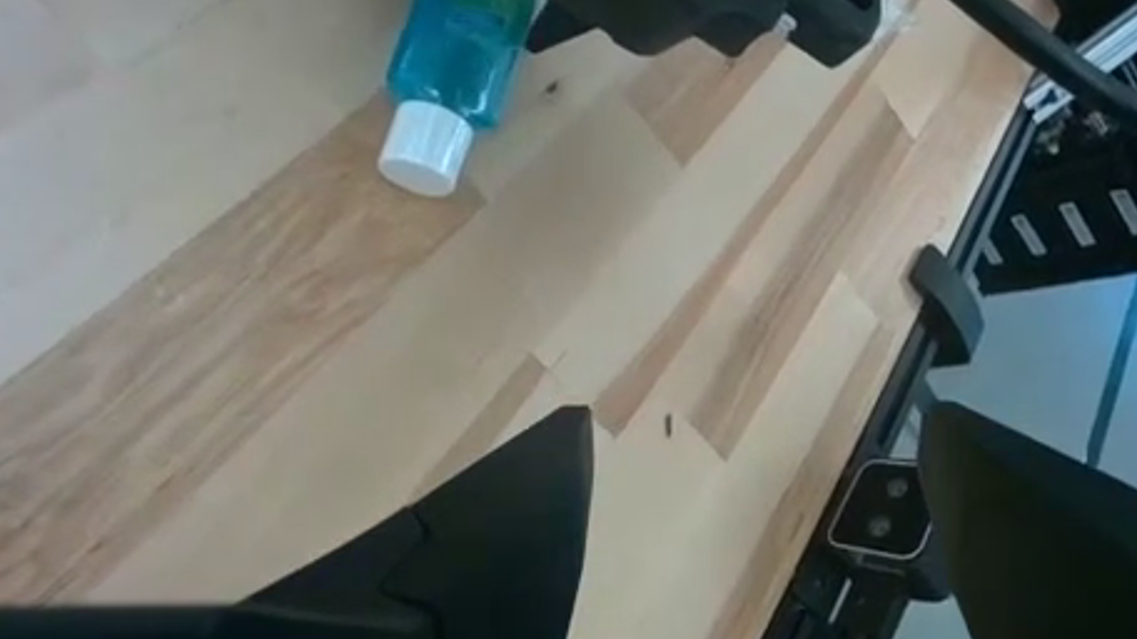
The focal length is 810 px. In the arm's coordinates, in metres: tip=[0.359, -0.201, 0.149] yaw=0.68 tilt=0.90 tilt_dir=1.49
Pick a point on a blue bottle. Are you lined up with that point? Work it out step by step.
Blue bottle: at (452, 43)
Spot straight below the gripper: (365, 463)
Error right in the image ≈ 0.007 m
Error up in the image ≈ 0.124 m
Image right, in the arm's axes = (cos(yaw), sin(yaw)) = (cos(0.68), sin(0.68)) = (0.778, 0.629)
Image up, in the arm's axes = (-sin(yaw), cos(yaw)) = (-0.629, 0.778)
Move = error right × image right + error up × image up = 0.007 × (0.778, 0.629) + 0.124 × (-0.629, 0.778) = (-0.073, 0.101) m
New position = tip + move = (0.359, -0.201) + (-0.073, 0.101) = (0.286, -0.100) m
Length of the move = √((-0.073)² + 0.101²) = 0.125 m
Lined up (within 0.02 m)? 0.125 ≥ 0.02, so no
